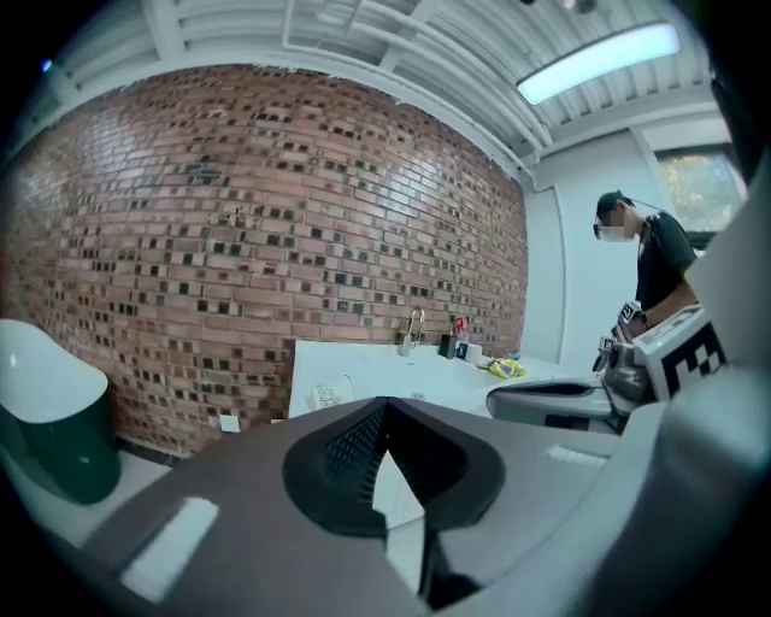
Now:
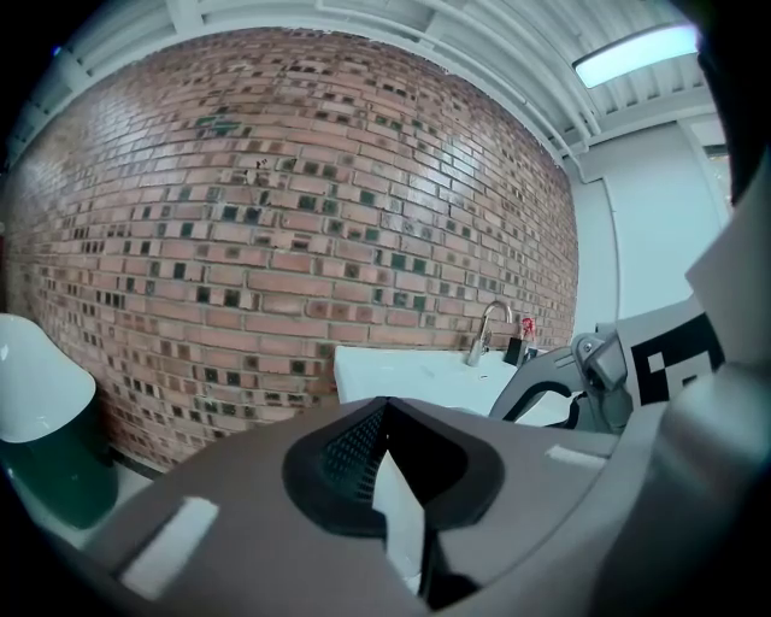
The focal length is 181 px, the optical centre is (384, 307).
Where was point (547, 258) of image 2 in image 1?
[486, 265]
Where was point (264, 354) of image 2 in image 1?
[246, 346]
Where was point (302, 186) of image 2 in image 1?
[269, 227]
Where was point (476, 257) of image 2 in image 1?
[407, 271]
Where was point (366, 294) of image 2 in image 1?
[317, 303]
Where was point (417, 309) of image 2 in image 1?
[356, 313]
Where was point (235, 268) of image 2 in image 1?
[225, 286]
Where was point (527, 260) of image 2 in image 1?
[461, 269]
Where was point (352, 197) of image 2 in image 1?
[305, 233]
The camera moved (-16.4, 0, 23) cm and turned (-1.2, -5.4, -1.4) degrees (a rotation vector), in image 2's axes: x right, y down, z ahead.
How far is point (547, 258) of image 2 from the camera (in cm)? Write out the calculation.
Same point in image 1: (486, 265)
Lens distortion: too large to triangulate
Estimated depth ≈ 89.8 cm
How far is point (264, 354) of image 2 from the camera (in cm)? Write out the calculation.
Same point in image 1: (246, 346)
Lens distortion: too large to triangulate
Estimated depth ≈ 46.4 cm
